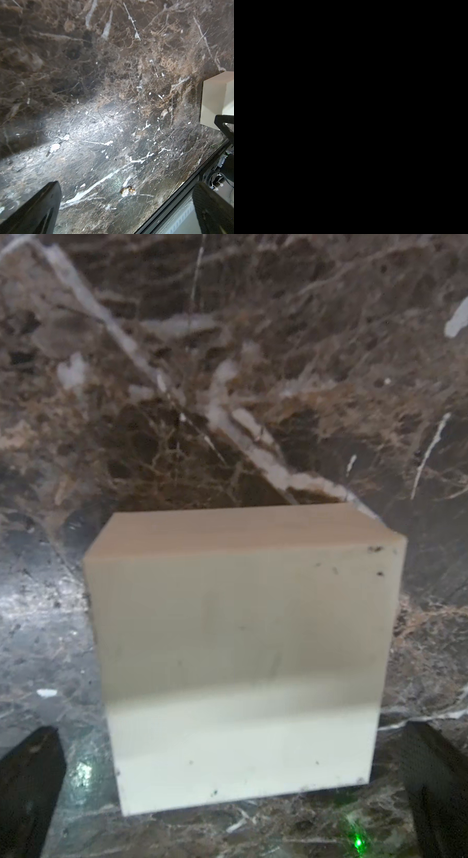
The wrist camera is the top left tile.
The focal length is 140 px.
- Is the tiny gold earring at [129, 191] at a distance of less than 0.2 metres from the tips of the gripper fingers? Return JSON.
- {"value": true}
